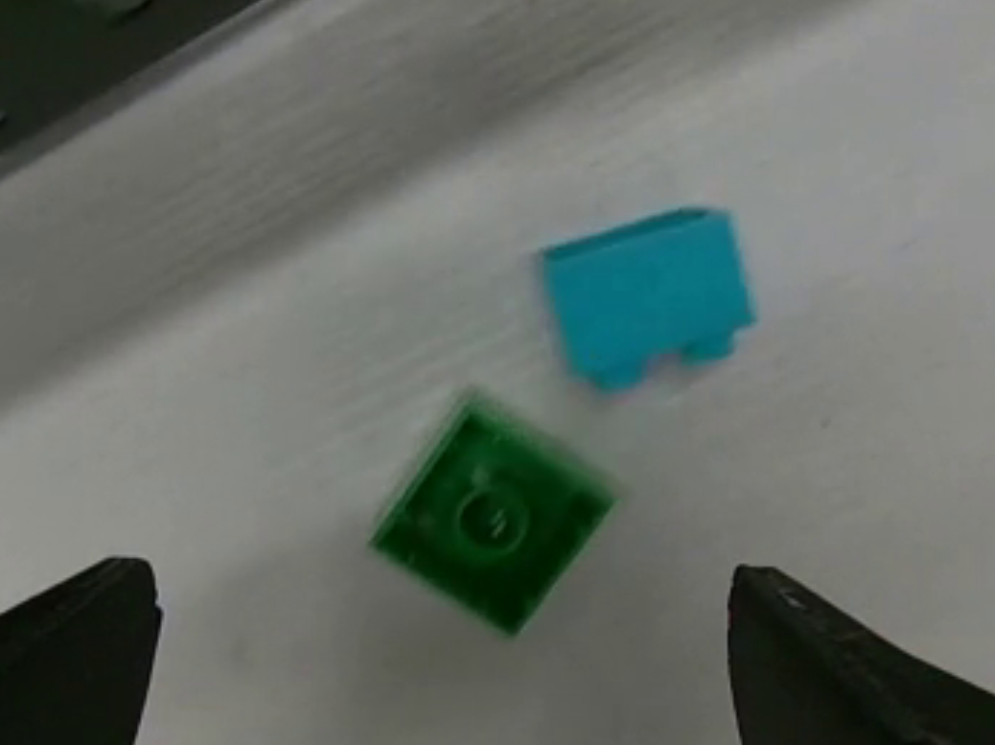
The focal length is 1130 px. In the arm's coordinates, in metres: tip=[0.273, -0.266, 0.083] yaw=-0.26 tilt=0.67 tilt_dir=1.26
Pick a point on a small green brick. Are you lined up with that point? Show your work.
Small green brick: pixel (501, 507)
Spot straight below the gripper: (437, 492)
Offset right in the image ≈ 0.012 m
Offset up in the image ≈ -0.003 m
Image right, in the arm's axes = (cos(yaw), sin(yaw)) = (cos(-0.26), sin(-0.26)) = (0.966, -0.257)
Image up, in the arm's axes = (-sin(yaw), cos(yaw)) = (0.257, 0.966)
Move = offset right × image right + offset up × image up = 0.012 × (0.966, -0.257) + (-0.003) × (0.257, 0.966) = (0.011, -0.006) m
Goal = tip + move = (0.273, -0.266) + (0.011, -0.006) = (0.284, -0.272) m
Length of the move = √(0.011² + (-0.006)²) = 0.013 m
Lined up (within 0.02 m)? 0.013 < 0.02, so yes
